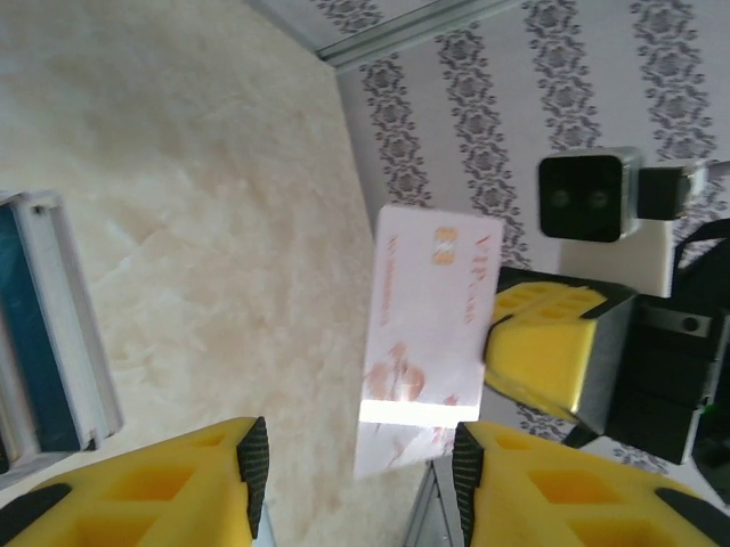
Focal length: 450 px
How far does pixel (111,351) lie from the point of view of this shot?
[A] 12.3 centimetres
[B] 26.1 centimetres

B

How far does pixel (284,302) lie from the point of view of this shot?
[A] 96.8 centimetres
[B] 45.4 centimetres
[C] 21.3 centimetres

B

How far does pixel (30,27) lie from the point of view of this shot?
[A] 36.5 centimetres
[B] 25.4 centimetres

B

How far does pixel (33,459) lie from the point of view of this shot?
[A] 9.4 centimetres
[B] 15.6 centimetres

B

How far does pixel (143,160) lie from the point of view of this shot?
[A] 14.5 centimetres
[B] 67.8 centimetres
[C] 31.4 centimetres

C

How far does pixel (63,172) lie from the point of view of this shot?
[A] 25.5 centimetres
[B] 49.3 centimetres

A

